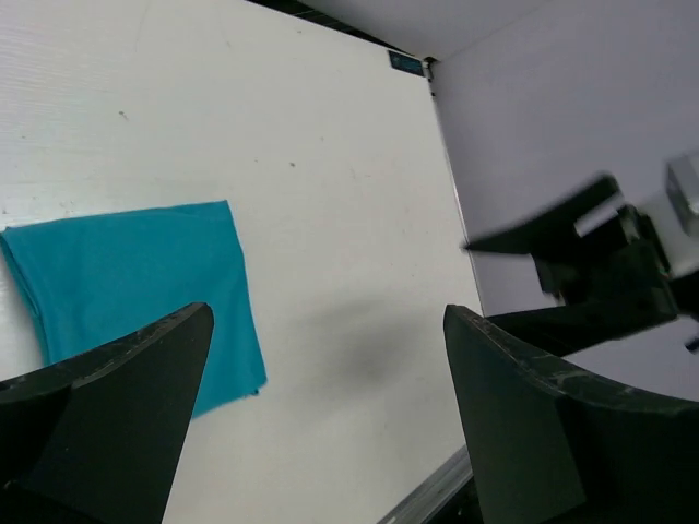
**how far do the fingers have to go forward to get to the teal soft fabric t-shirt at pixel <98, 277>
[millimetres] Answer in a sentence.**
Along the tool axis, the teal soft fabric t-shirt at pixel <98, 277> sits beyond the tool tip by 127 mm.

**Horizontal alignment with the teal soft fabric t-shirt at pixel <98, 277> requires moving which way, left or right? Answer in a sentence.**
Relative to my fingers, the teal soft fabric t-shirt at pixel <98, 277> is on my left.

